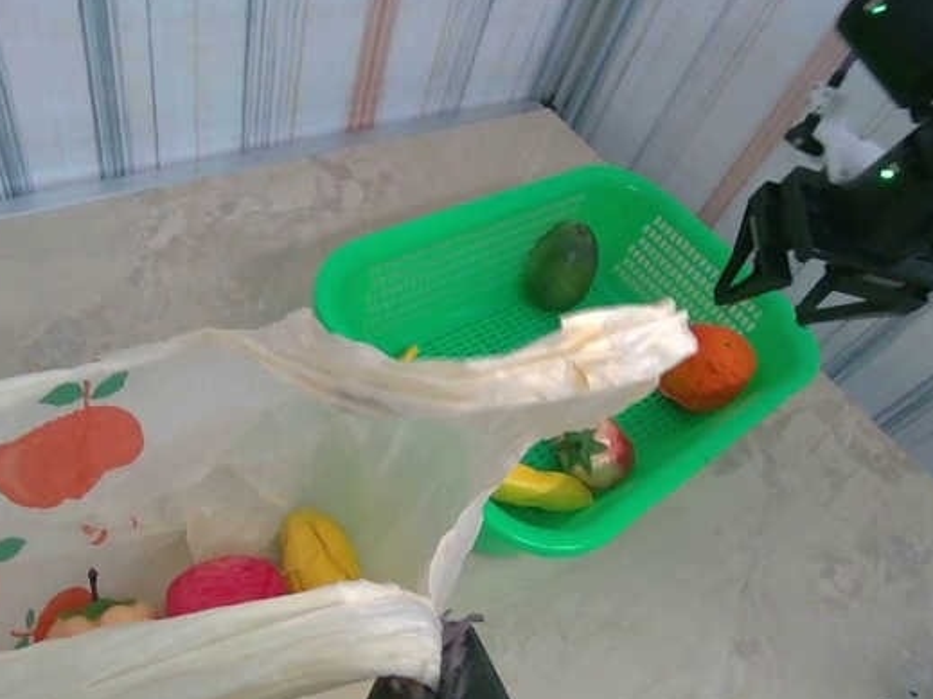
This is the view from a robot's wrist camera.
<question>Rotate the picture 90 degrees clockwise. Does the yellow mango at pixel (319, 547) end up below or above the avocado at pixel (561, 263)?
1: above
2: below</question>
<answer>1</answer>
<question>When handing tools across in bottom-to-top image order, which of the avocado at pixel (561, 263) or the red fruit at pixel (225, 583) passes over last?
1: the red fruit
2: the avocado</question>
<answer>2</answer>
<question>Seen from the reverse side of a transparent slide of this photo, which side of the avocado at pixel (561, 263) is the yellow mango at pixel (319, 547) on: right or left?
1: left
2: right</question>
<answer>2</answer>
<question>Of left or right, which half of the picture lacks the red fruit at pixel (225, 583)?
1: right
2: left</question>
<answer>1</answer>
